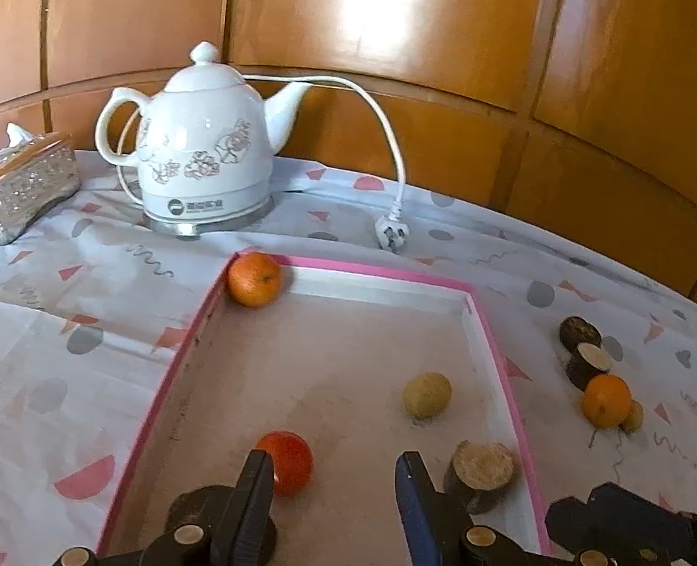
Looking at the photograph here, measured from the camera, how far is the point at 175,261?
31.6cm

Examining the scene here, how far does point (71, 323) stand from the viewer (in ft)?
0.80

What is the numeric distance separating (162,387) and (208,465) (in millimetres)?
46

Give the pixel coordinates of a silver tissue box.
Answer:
(11, 190)

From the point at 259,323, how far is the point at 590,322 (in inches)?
12.82

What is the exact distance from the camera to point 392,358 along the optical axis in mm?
256

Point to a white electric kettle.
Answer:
(203, 145)

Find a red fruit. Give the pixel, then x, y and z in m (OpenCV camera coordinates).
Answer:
(290, 461), at (-0.026, 0.079, 0.158)

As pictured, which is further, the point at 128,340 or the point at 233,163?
the point at 233,163

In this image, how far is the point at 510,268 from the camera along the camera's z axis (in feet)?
1.33

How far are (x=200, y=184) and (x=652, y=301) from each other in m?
0.60

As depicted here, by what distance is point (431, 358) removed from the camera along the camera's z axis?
0.858 ft

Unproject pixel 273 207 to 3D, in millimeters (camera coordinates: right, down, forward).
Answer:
(-86, -89, 442)

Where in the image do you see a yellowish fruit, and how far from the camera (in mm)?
[427,397], 208 mm

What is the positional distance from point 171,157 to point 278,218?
13.6 cm

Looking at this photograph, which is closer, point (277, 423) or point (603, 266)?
point (277, 423)

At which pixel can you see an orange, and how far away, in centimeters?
(256, 280), 26.2 centimeters

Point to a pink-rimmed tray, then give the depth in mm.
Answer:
(494, 359), 233 mm

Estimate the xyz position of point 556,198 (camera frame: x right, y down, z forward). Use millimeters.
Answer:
(279, -126, 466)

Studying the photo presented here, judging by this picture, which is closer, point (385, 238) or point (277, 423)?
point (277, 423)

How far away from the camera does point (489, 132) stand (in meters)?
0.45

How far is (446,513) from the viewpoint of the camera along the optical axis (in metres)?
0.08

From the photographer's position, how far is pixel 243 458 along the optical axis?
17.7 centimetres
